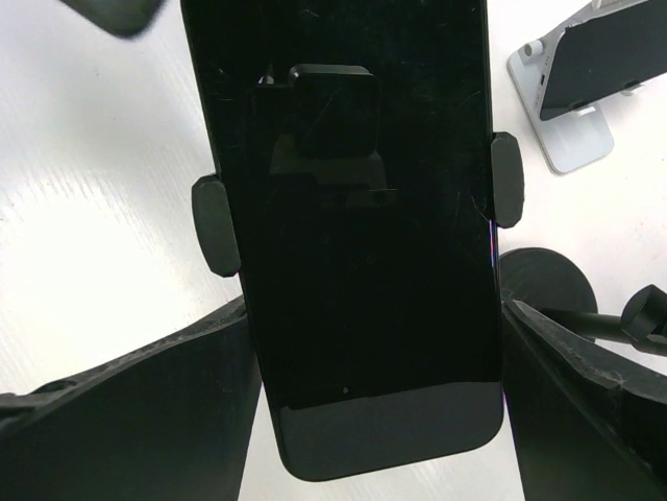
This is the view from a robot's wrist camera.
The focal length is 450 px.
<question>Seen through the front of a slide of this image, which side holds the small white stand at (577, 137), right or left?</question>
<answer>Right.</answer>
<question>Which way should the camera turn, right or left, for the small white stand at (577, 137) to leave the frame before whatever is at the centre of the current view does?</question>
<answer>Left.</answer>
